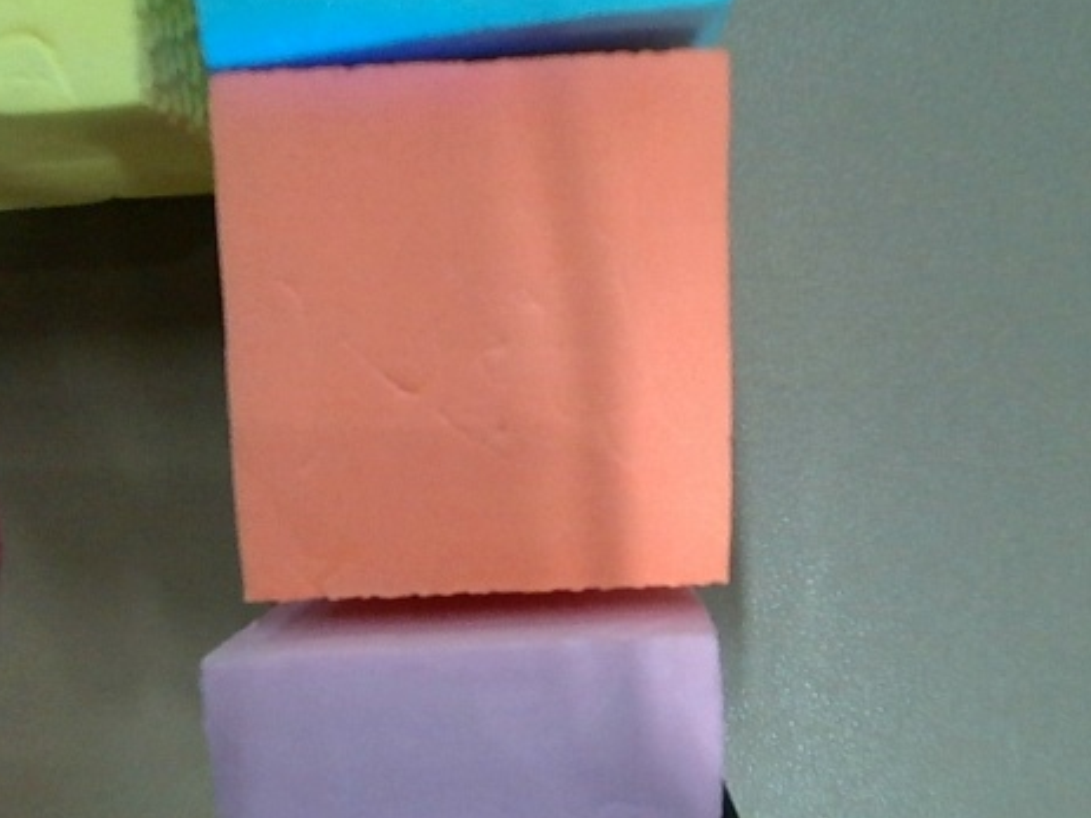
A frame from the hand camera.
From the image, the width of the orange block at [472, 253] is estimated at 0.058 m.
